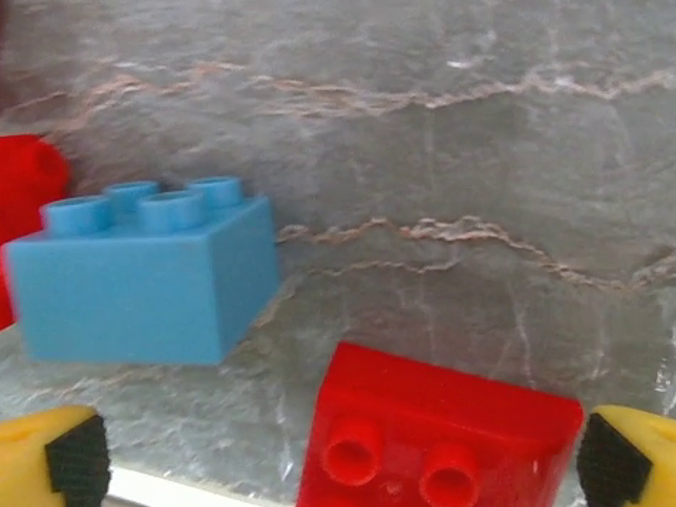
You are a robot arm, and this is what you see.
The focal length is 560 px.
Input: To list the small red brick at (429, 469) after the blue brick at (144, 276) when naming things across the image from one edge to the other, which edge, right or left, do you begin at?
Output: left
Input: Suppose the blue brick at (144, 276) gets bumped rightward in the photo. Does that move it toward the centre?
Output: yes
Input: Which of the blue brick at (144, 276) or the small red brick at (429, 469) survives longer if the picture is cropped upward from its bottom?
Output: the blue brick
